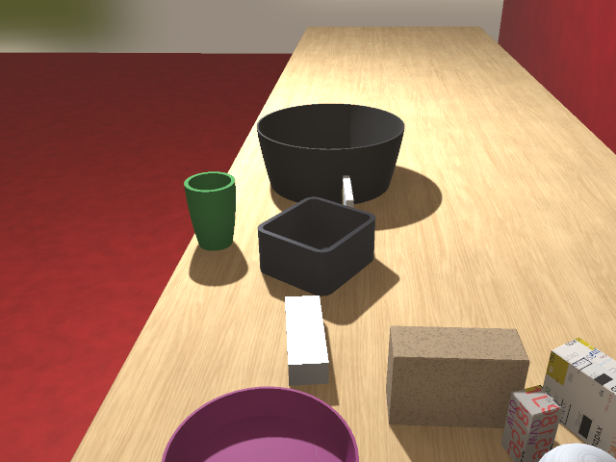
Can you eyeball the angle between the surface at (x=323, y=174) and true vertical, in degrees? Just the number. 11
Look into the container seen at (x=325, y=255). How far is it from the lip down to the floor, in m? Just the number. 0.045
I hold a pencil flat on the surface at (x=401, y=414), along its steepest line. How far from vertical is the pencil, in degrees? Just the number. 0
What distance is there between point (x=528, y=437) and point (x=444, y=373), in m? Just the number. 0.065
